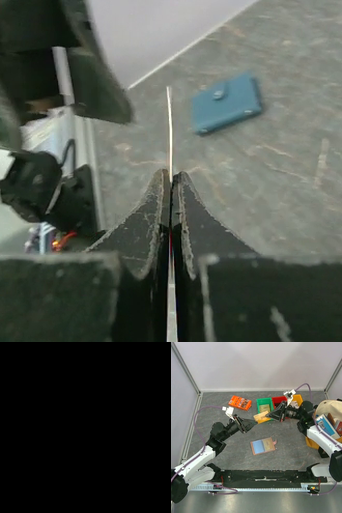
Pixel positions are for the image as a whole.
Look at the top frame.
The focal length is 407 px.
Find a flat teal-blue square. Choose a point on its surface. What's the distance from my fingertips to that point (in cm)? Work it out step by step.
Where the fingertips would meet: at (170, 180), depth ≈ 14.9 cm
Flat teal-blue square: at (227, 102), depth ≈ 59.9 cm
Forward = object depth - fingertip depth = 59.9 - 14.9 = 45.0 cm
Right of the fingertips ≈ 7.7 cm
Down from the fingertips ≈ -6.2 cm
Distance = √(forward² + right² + down²) = √(45.0² + 7.7² + (-6.2)²) = 46.1 cm
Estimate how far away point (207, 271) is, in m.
0.037
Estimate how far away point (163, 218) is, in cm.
9.8
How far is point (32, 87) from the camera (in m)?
0.286
